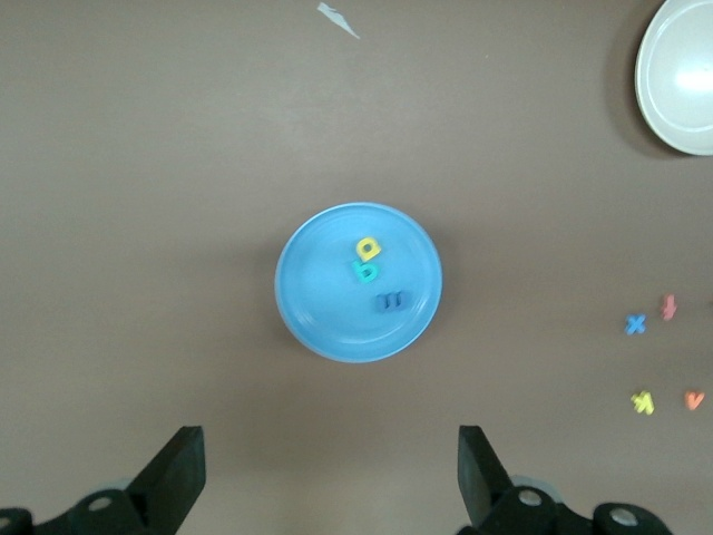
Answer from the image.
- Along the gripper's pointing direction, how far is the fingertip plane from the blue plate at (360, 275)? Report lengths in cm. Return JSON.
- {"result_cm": 36.4}
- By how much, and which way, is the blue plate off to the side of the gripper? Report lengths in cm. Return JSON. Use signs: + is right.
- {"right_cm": 1.0}
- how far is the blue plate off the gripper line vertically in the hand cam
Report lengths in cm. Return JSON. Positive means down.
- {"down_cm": -2.6}
